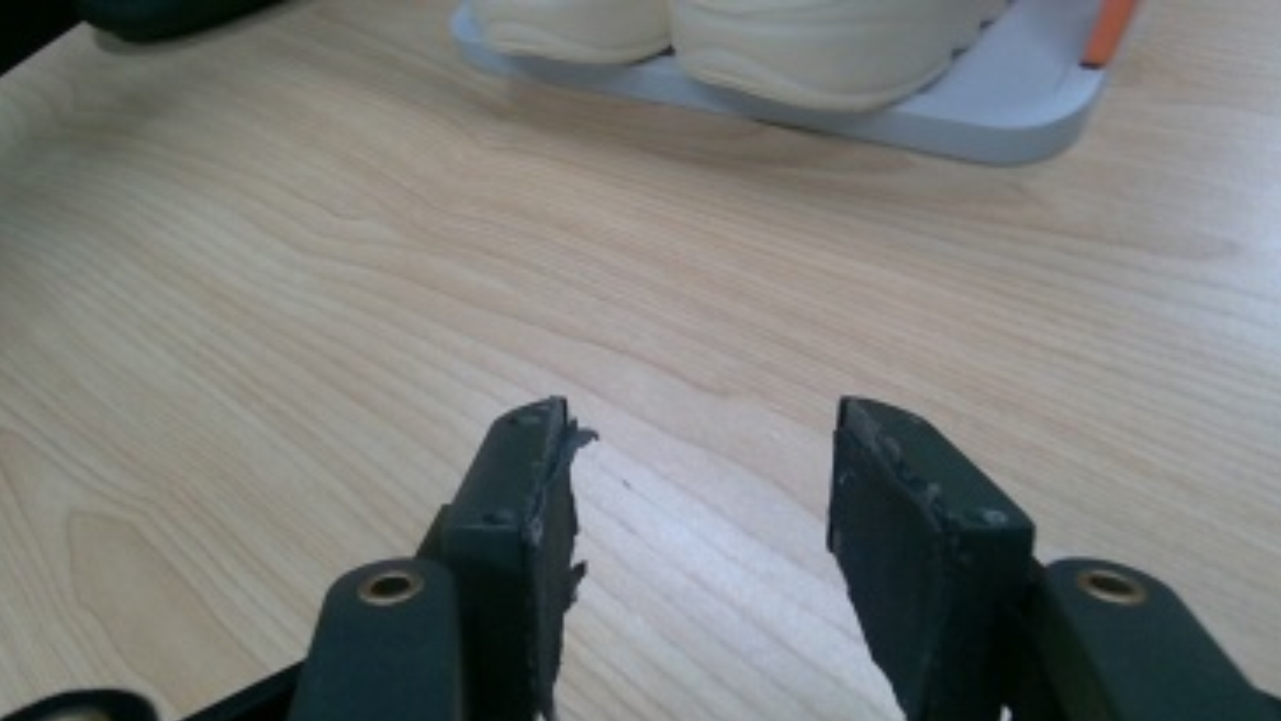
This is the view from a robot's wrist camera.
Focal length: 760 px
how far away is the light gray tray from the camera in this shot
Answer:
approximately 21.3 centimetres
